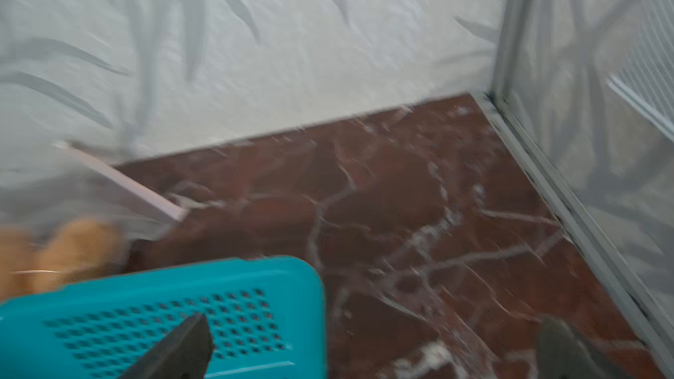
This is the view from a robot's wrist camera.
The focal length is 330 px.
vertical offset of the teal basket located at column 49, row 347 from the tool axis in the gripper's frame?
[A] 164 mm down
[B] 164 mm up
[A]

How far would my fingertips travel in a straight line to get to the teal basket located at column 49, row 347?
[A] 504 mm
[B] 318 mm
[B]

